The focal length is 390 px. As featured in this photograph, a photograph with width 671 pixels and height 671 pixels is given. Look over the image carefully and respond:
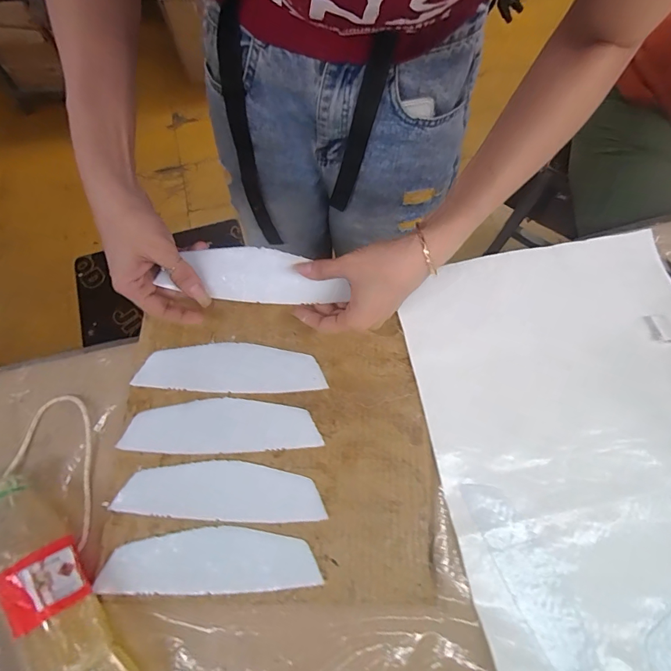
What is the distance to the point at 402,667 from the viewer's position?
1.022 ft

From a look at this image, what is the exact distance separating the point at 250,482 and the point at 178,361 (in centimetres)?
13.7

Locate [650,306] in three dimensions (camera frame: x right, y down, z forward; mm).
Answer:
(338, -31, 420)

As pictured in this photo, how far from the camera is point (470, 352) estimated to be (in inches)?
15.85

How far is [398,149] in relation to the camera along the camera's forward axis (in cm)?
46.2

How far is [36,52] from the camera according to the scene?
1.196 m

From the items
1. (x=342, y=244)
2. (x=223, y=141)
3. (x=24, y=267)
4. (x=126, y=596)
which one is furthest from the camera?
(x=24, y=267)

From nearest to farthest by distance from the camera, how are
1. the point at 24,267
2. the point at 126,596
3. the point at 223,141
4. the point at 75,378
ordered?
the point at 126,596
the point at 75,378
the point at 223,141
the point at 24,267

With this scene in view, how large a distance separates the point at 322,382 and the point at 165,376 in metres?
0.154

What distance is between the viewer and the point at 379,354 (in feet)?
1.305

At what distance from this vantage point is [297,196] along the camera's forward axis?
54.8 cm

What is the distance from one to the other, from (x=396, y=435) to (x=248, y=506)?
0.149m

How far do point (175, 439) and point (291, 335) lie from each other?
14.7 cm

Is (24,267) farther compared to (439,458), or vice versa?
(24,267)

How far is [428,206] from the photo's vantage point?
1.807ft

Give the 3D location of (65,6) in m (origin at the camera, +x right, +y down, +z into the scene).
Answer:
(-0.200, -0.243, 0.289)

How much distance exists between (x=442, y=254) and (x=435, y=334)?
11.1 cm

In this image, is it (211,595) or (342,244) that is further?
(342,244)

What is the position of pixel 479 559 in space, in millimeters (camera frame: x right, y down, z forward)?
(126, 196, 342)

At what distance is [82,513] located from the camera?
0.348 m

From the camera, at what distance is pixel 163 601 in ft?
1.065

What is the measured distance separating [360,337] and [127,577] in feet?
0.958

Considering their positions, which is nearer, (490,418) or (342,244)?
(490,418)
